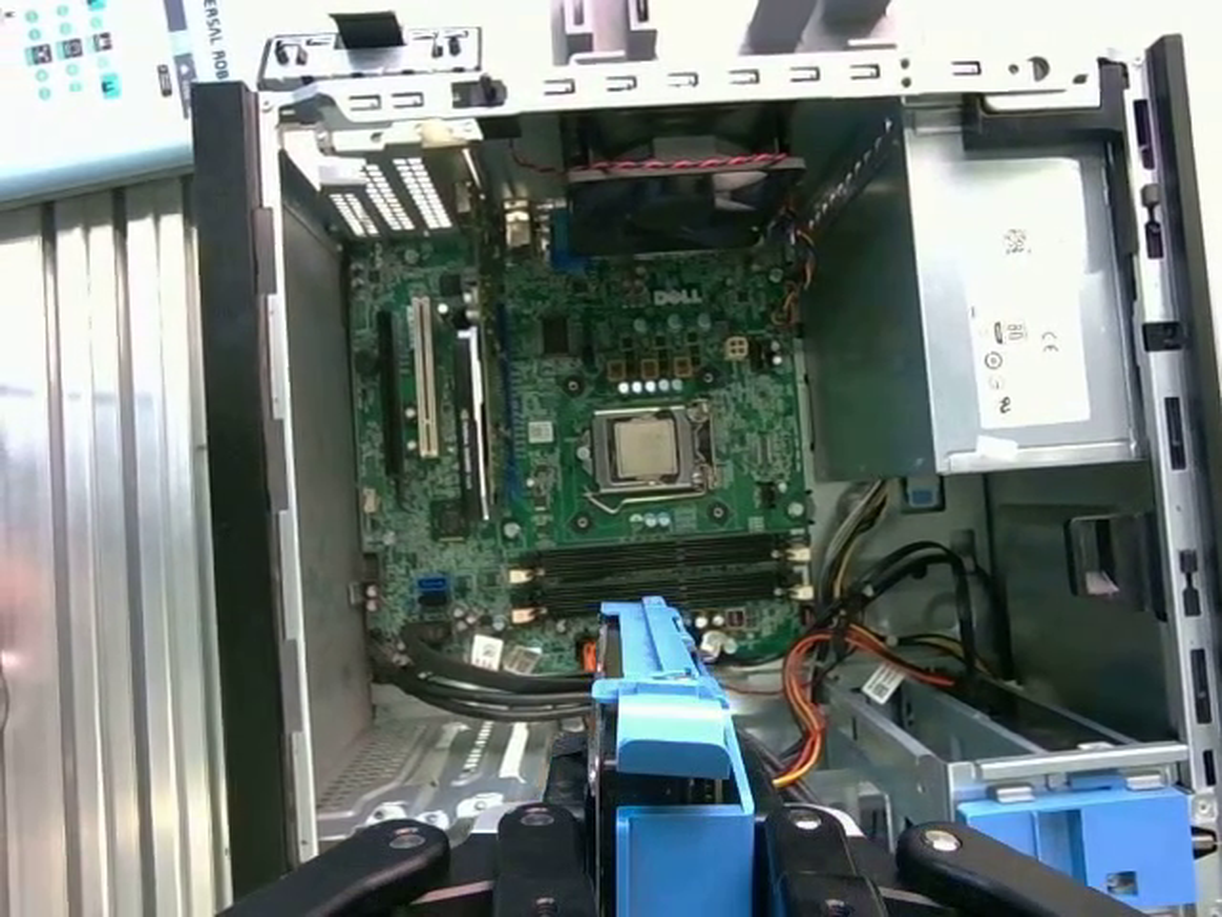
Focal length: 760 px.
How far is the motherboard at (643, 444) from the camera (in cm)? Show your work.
Real span: about 24.5 cm
Endpoints: (359, 460), (803, 436)
Apparent span = sqrt((803 - 359)^2 + (460 - 436)^2) = 445 px
Distance = focal length * real span / apparent span = 760 * 24.5 / 445 = 41.8 cm
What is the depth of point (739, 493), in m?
0.417
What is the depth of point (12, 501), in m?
0.419
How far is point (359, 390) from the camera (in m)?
0.411
